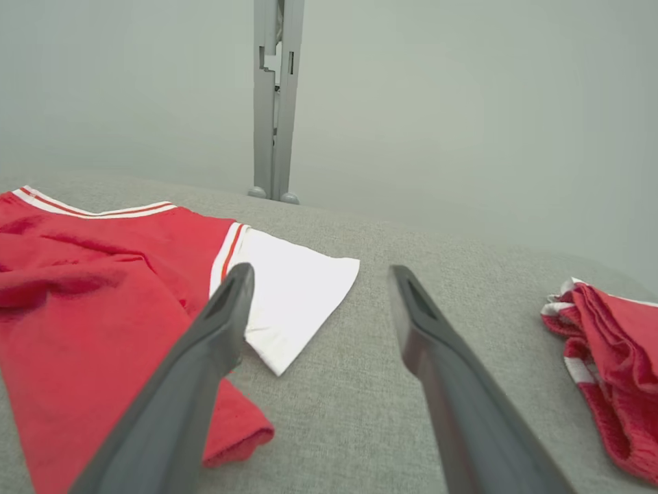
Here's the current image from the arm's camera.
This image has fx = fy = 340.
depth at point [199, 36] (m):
0.56
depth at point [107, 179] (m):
0.39
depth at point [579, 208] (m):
0.69
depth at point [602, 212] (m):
0.69
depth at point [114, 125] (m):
0.66
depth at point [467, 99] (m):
0.59
